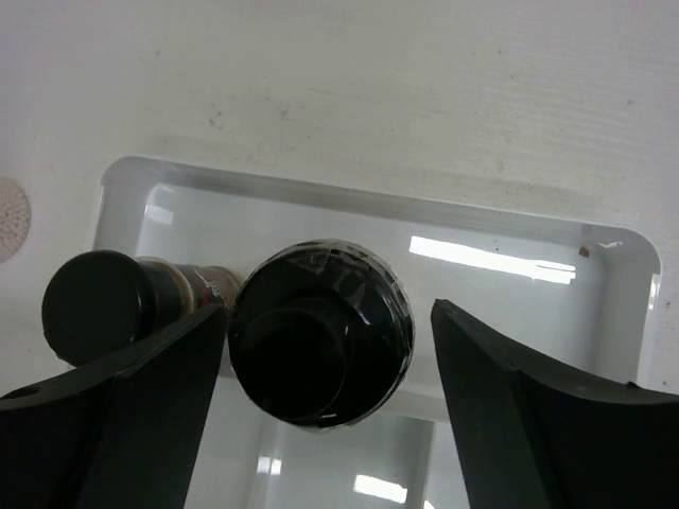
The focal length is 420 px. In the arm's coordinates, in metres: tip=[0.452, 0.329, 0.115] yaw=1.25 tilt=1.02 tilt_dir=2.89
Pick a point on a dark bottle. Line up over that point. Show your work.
Dark bottle: at (321, 328)
Going straight down, the gripper lands at: (327, 312)
Offset right in the picture ~ 0.008 m
Offset up in the picture ~ -0.004 m
Picture right, in the arm's axes = (cos(yaw), sin(yaw)) = (cos(1.25), sin(1.25)) = (0.315, 0.949)
Picture up, in the arm's axes = (-sin(yaw), cos(yaw)) = (-0.949, 0.315)
Move = offset right * picture right + offset up * picture up = 0.008 * (0.315, 0.949) + (-0.004) * (-0.949, 0.315) = (0.006, 0.006) m
Goal = tip + move = (0.452, 0.329) + (0.006, 0.006) = (0.458, 0.335) m
Length of the move = sqrt(0.006**2 + 0.006**2) = 0.008 m
Lined up already (within 0.02 m)? 0.008 < 0.02, so yes
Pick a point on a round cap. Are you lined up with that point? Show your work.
Round cap: at (100, 301)
Going straight down, the gripper lands at: (327, 312)
Offset right in the picture ~ -0.072 m
Offset up in the picture ~ 0.004 m
Picture right, in the arm's axes = (cos(yaw), sin(yaw)) = (cos(1.25), sin(1.25)) = (0.315, 0.949)
Picture up, in the arm's axes = (-sin(yaw), cos(yaw)) = (-0.949, 0.315)
Move = offset right * picture right + offset up * picture up = -0.072 * (0.315, 0.949) + 0.004 * (-0.949, 0.315) = (-0.026, -0.067) m
Goal = tip + move = (0.452, 0.329) + (-0.026, -0.067) = (0.426, 0.262) m
Length of the move = sqrt((-0.026)**2 + (-0.067)**2) = 0.072 m
Lined up (within 0.02 m)? 0.072 >= 0.02, so no
